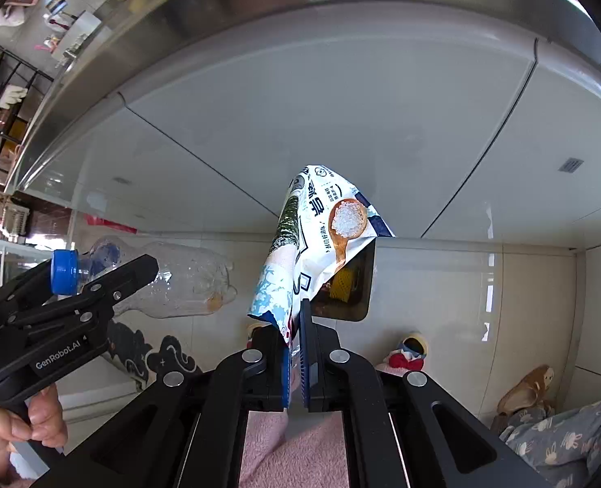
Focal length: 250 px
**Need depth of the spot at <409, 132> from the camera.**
8.6 in.

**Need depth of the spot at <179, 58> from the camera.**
4.9 in.

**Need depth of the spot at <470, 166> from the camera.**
10.1 in.

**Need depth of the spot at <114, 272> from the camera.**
4.4 in.

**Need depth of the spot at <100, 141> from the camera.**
9.5 in.

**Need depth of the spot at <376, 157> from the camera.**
11.1 in.

